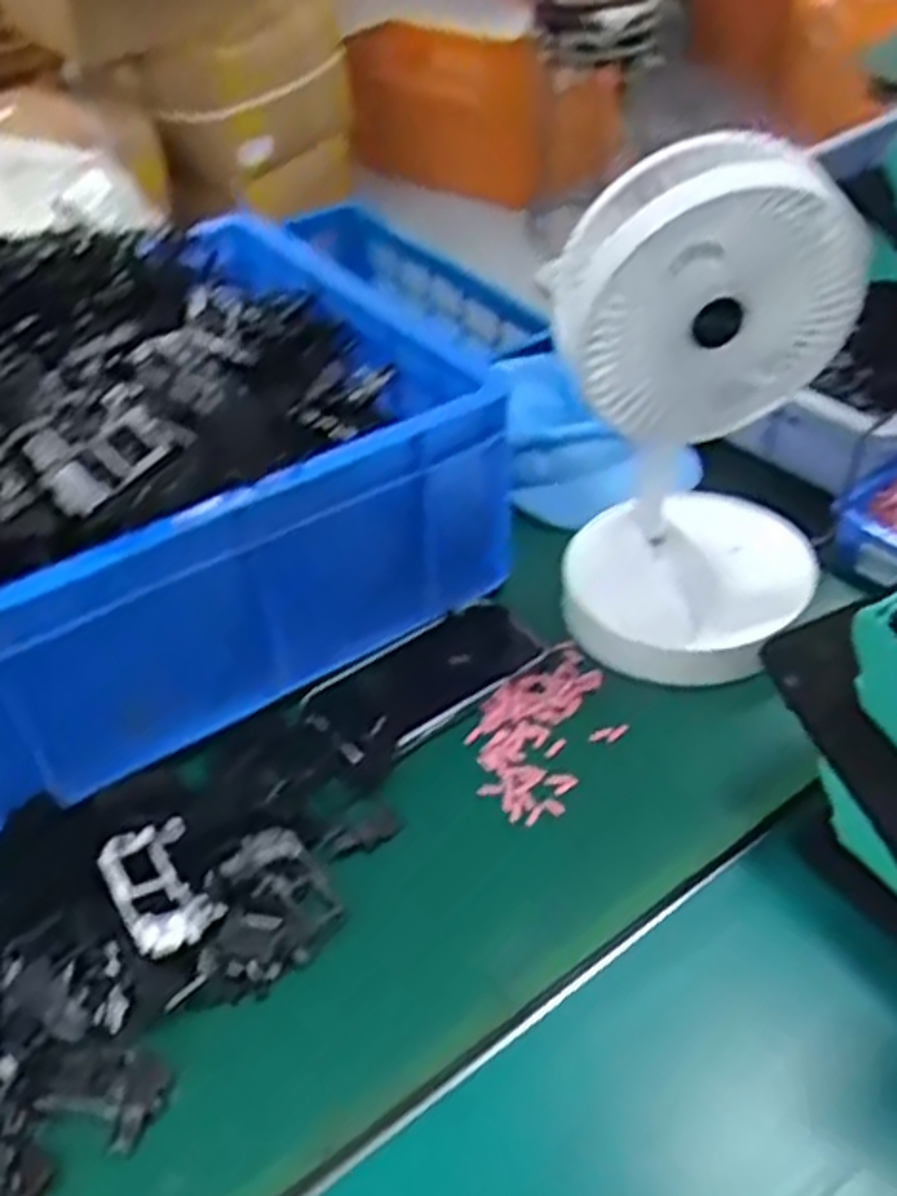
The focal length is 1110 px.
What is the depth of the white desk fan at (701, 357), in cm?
62.6
